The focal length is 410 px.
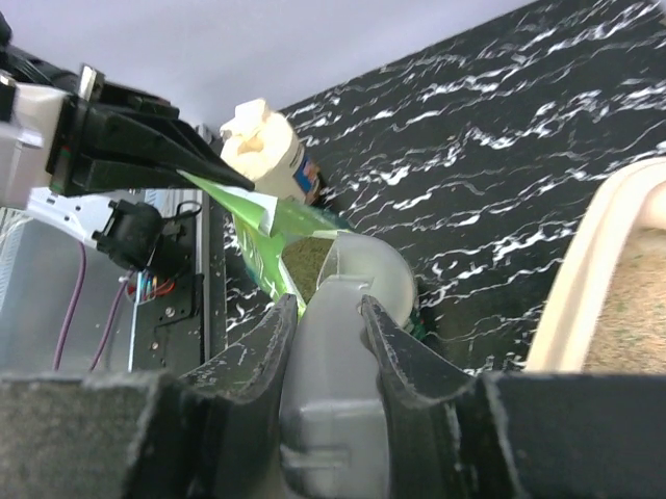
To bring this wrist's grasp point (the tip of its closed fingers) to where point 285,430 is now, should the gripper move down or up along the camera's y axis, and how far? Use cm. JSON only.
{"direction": "down", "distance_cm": 2.3}

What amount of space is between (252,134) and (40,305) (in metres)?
0.543

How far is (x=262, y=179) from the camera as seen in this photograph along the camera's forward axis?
533 mm

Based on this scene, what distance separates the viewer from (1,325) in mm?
763

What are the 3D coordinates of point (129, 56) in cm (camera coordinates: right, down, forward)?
(-33.9, -32.2, 65.8)

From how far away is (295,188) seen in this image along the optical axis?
57.0 cm

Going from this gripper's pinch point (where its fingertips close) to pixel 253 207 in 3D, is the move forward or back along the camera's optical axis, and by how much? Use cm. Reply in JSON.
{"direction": "forward", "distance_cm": 14.4}

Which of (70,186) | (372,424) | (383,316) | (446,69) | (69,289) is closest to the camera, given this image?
(372,424)

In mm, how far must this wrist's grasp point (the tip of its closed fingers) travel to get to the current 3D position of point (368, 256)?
46

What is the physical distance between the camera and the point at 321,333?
0.128m

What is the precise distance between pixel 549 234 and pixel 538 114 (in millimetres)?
184

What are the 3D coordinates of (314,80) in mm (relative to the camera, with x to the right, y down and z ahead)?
(-40, -313, 733)

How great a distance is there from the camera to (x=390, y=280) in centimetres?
18.4

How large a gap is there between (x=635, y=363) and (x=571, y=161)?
252 millimetres

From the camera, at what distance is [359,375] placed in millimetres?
108

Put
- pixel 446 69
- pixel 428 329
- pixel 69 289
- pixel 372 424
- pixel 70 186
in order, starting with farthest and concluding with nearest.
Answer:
pixel 69 289 → pixel 446 69 → pixel 428 329 → pixel 70 186 → pixel 372 424

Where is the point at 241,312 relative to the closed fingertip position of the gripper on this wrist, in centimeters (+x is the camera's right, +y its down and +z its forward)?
(-13.5, 6.5, 43.6)

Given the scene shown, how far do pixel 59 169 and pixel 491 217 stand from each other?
1.478ft

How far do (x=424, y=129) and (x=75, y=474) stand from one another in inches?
24.83

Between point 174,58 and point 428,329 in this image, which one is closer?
point 428,329

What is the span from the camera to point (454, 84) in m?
0.627

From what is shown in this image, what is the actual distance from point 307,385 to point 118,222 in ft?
1.713

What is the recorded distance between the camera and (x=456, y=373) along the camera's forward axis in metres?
0.079

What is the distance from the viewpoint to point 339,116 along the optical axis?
2.243 ft

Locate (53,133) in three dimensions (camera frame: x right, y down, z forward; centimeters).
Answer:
(-16.3, -6.9, 23.2)

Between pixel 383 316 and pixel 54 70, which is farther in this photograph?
pixel 54 70

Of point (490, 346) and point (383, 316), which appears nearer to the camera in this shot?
point (383, 316)
